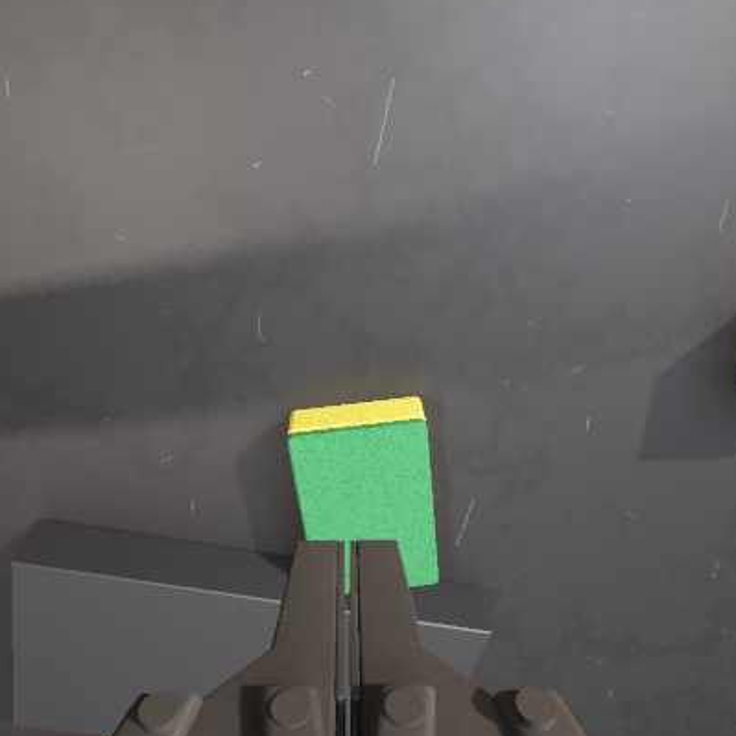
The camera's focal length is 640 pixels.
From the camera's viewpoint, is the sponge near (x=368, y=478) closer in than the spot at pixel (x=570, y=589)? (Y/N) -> Y
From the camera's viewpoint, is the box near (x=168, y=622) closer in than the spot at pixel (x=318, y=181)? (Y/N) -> N
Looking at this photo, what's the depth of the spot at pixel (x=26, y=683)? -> 34.7 centimetres
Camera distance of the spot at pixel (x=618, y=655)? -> 40.7 centimetres
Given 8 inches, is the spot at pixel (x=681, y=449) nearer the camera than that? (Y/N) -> N
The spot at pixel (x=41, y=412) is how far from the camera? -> 31.1 centimetres
